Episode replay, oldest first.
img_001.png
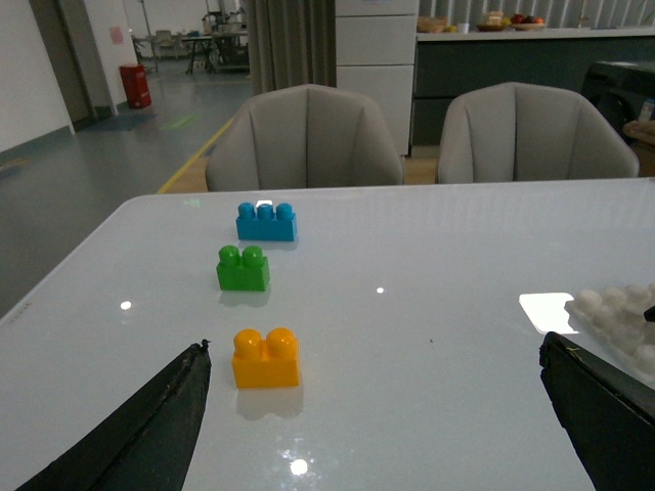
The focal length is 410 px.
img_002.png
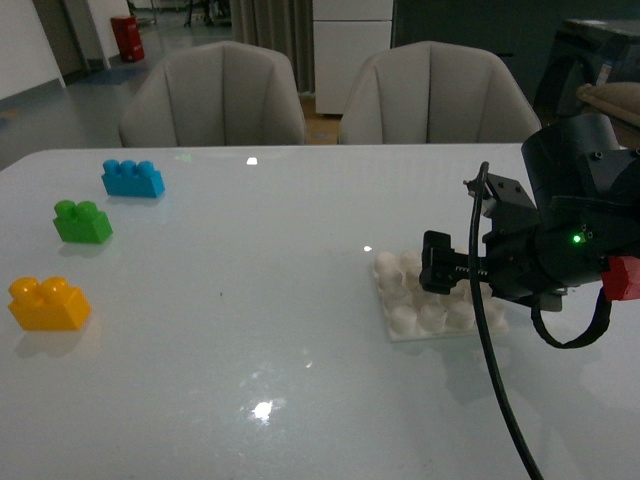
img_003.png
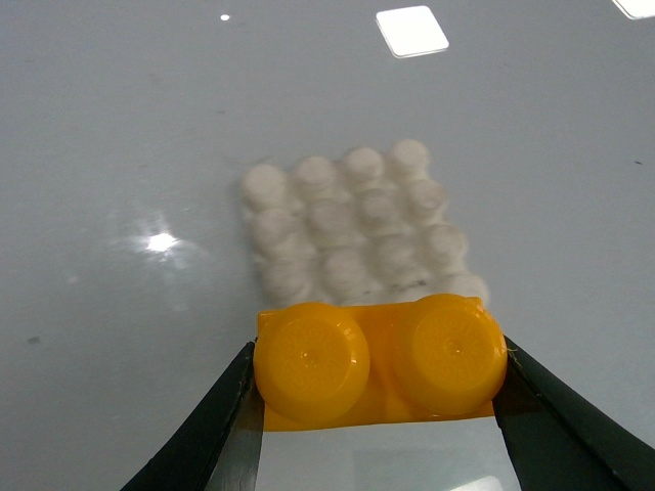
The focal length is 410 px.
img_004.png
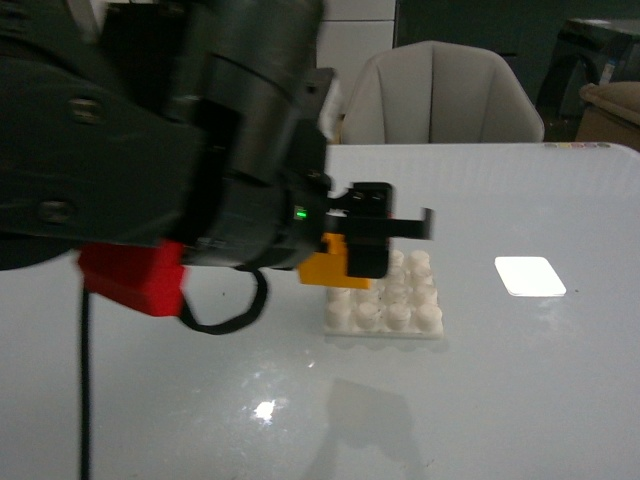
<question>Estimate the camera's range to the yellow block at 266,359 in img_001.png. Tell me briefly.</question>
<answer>Roughly 16 inches.</answer>
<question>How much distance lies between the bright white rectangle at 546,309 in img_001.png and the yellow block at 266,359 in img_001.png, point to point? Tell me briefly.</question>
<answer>Around 14 inches, point to point.</answer>
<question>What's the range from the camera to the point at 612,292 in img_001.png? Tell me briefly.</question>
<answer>The depth is 19 inches.</answer>
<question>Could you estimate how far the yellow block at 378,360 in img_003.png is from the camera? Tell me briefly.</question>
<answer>It's 4 inches away.</answer>
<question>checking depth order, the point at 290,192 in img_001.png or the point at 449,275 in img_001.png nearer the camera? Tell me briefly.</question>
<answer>The point at 449,275 in img_001.png sits closer.</answer>
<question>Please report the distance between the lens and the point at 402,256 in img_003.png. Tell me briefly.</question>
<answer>Looks like 9 inches.</answer>
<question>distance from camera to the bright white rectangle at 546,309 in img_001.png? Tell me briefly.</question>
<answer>Its depth is about 20 inches.</answer>
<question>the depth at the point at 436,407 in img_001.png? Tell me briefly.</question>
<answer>It's 15 inches away.</answer>
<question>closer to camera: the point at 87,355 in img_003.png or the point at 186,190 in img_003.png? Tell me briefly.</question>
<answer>The point at 87,355 in img_003.png, it seems.</answer>
